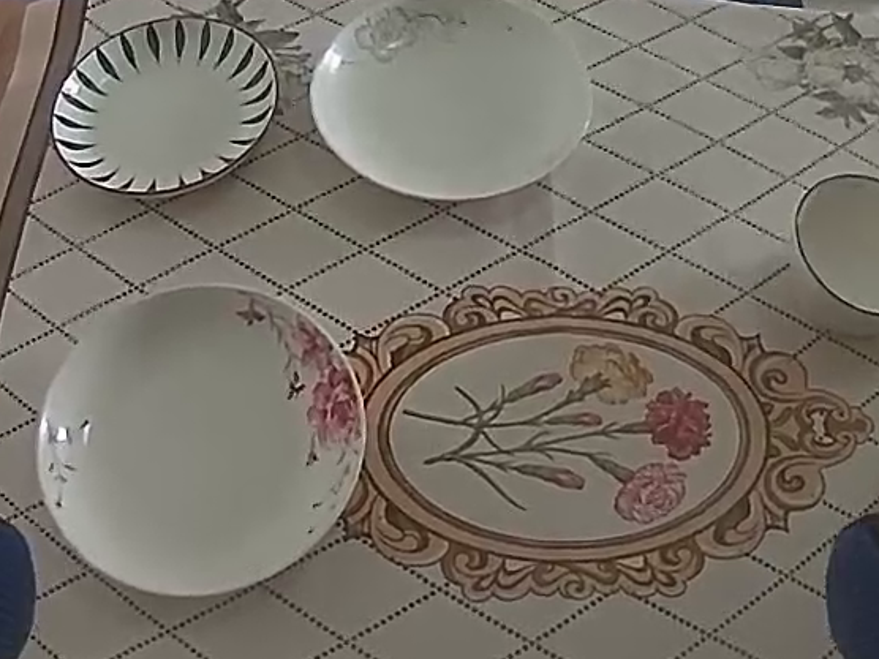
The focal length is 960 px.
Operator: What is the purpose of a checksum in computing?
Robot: A checksum is used to detect errors in stored or transmitted data.
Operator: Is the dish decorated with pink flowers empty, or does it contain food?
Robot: The dish decorated with pink flowers is empty.
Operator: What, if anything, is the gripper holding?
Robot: Nothing
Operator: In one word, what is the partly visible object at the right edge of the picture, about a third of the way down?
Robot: Bowl
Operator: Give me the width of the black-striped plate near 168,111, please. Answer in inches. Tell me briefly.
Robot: Approximately 7 inches.
